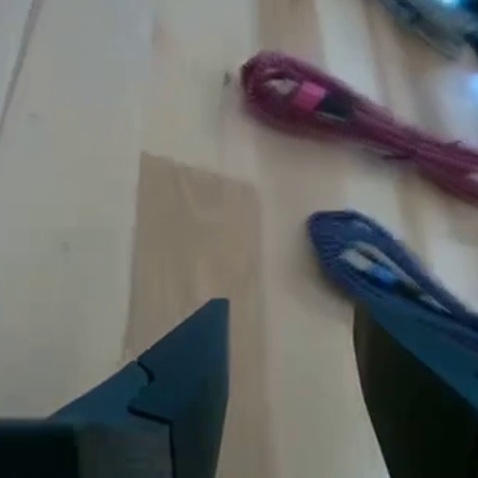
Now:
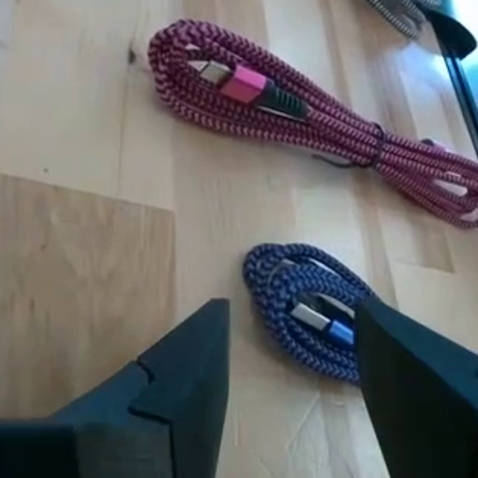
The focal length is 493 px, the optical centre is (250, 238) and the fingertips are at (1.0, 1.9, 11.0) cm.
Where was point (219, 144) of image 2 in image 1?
[290, 139]
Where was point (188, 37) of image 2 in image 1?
[268, 63]
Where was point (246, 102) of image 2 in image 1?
[310, 109]
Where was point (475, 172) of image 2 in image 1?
out of view
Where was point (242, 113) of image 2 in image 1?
[306, 117]
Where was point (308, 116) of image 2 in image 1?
[358, 119]
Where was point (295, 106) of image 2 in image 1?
[347, 112]
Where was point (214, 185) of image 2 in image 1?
[286, 168]
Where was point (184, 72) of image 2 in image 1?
[265, 88]
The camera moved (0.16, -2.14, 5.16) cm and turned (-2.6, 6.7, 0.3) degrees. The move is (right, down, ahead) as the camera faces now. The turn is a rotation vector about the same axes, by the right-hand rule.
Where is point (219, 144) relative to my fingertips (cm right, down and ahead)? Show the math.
Match in image 1: (290, 139)
Lens distortion: small
Corrected for the turn = (290, 139) rotated by (2.6, -6.7, -0.3) degrees = (232, 116)
Disparity in y = 116 - 144 = -28 px
Pixels from centre = 116 - 238 = -122 px
Depth = (focal length · move down - pixels from centre · move ahead) / disparity = (493 · (-2.14) - (-122) · 5.16) / (-28) = (-1055.02 - (-629.52)) / (-28) = -425.5 / (-28) = 15.2 cm
Right of the camera = (x - centre x) · depth / focal length = (219 - 250) · 15.2 / 493 = -1.0 cm
Down from the camera = (y - centre y) · depth / focal length = (144 - 238) · 15.2 / 493 = -2.9 cm
Offset = (right, down, depth) - fingertips = (-1.0, -2.9, 15.2) - (1.0, 1.9, 11.0) = (-2.0, -4.8, 4.2) cm
Between the fingers? no
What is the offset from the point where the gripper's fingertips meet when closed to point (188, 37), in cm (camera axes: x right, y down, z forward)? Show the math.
Match in image 1: (268, 63)
Lens distortion: small
Corrected for the turn = (268, 63) rotated by (2.6, -6.7, -0.3) degrees = (209, 37)
Disparity in x = 209 - 188 = 21 px
Pixels from centre = 209 - 250 = -41 px
Depth = (focal length · move right - pixels from centre · move ahead) / disparity = (493 · 0.16 - (-41) · 5.16) / 21 = (78.88 - (-211.56)) / 21 = 290.44 / 21 = 13.8 cm
Right of the camera = (x - centre x) · depth / focal length = (188 - 250) · 13.8 / 493 = -1.7 cm
Down from the camera = (y - centre y) · depth / focal length = (37 - 238) · 13.8 / 493 = -5.6 cm
Offset = (right, down, depth) - fingertips = (-1.7, -5.6, 13.8) - (1.0, 1.9, 11.0) = (-2.7, -7.5, 2.8) cm
Between the fingers? no
